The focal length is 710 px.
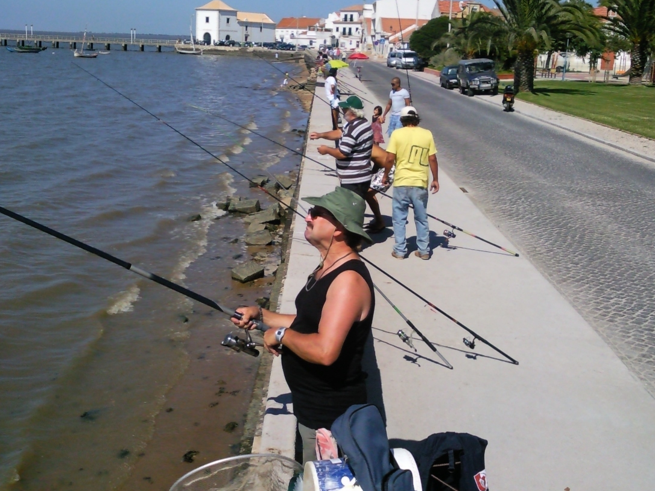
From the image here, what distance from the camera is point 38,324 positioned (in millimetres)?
8315

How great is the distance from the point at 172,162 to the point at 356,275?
58.2 feet

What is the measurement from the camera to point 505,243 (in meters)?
8.65

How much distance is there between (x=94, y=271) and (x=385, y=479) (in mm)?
8609

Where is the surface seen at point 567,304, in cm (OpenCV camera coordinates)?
(226, 55, 668)

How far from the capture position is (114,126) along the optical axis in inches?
1055

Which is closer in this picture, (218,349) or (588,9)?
(218,349)

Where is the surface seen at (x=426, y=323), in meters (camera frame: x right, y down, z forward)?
(0.86, 0.68, 6.16)

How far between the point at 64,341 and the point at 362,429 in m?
6.09

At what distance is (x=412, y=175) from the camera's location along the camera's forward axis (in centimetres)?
758

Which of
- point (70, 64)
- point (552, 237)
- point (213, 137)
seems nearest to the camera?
point (552, 237)

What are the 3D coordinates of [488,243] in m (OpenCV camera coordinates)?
(1.94, -0.02, 8.57)

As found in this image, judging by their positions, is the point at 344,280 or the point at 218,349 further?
the point at 218,349

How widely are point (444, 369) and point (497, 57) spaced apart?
4434 centimetres

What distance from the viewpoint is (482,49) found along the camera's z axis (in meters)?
43.0

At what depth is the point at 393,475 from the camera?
8.02 ft

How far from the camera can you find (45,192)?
1508cm

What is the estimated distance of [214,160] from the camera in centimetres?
2095

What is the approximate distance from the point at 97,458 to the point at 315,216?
3550mm

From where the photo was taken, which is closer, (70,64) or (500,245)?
(500,245)

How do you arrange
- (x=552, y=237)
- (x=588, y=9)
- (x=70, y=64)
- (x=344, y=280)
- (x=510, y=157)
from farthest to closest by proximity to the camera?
(x=70, y=64) → (x=588, y=9) → (x=510, y=157) → (x=552, y=237) → (x=344, y=280)

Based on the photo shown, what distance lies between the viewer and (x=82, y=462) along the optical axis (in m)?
5.65

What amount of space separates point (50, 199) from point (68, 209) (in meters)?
0.83
